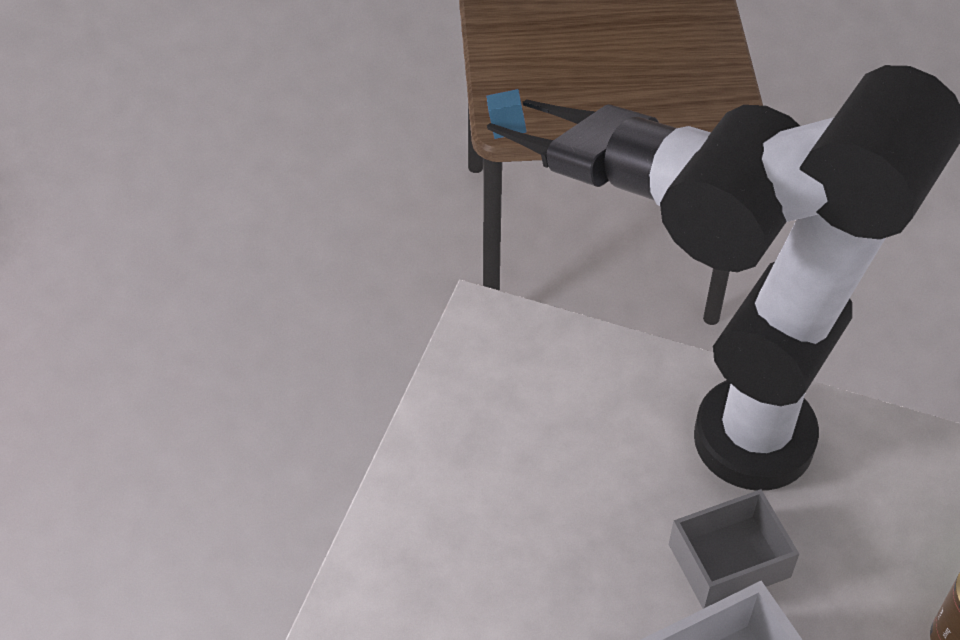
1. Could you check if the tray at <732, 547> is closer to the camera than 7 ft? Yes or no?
Yes
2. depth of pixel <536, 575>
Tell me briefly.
In camera coordinates, pixel <536, 575> has a depth of 5.0 ft.
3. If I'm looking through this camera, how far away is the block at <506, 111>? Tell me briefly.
Looking through the camera, the block at <506, 111> is about 4.8 ft away.
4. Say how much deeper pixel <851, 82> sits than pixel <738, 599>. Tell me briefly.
Behind pixel <738, 599>, at a greater camera distance, sits pixel <851, 82>, by 4.9 ft.
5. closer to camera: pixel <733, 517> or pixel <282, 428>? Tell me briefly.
Of pixel <733, 517> and pixel <282, 428>, the one in front from the camera's view is pixel <733, 517>.
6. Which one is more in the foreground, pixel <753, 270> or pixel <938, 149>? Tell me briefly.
Between pixel <753, 270> and pixel <938, 149>, the lens is nearest to pixel <938, 149>.
